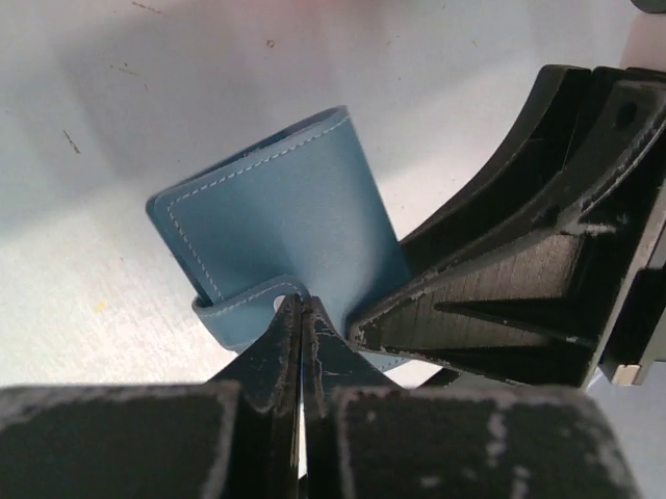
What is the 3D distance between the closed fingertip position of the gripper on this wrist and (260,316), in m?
0.016

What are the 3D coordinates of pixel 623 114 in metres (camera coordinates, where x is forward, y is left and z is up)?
(0.130, -0.081, 0.038)

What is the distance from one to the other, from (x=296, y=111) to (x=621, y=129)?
15.2 cm

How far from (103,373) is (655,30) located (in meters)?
0.257

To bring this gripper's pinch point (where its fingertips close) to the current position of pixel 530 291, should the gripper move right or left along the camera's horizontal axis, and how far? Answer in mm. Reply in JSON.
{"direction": "right", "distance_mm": 77}

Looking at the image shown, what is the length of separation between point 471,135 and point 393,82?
0.247 ft

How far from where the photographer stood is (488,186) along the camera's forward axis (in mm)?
176

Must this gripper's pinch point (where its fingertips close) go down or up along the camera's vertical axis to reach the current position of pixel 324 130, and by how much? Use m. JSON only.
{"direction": "up", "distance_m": 0.056}

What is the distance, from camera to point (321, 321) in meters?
0.115

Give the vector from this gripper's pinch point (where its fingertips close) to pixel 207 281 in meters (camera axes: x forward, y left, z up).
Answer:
(0.000, 0.032, 0.008)

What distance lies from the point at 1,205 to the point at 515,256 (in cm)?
19.6

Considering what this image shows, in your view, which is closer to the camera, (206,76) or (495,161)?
(495,161)

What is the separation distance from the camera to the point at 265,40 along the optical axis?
0.718 ft

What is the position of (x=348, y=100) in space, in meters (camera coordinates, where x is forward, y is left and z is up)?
(0.250, -0.008, 0.083)

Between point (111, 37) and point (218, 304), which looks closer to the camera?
point (218, 304)

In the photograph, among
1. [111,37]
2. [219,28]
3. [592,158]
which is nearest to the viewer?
[592,158]

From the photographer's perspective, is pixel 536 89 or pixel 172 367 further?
pixel 172 367

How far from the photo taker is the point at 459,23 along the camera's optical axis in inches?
11.15

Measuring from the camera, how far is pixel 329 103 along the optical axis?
24.4cm

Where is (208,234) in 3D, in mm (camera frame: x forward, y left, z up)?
(145, 41, 5)

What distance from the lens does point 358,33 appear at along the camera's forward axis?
0.246 meters

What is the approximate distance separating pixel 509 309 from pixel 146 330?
0.537ft

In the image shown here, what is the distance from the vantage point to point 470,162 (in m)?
0.313

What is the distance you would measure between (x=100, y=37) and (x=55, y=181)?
6.3 centimetres

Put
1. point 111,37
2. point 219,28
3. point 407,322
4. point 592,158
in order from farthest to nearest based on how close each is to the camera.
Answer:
1. point 219,28
2. point 111,37
3. point 407,322
4. point 592,158

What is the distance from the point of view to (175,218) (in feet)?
0.467

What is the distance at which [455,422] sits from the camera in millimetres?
32
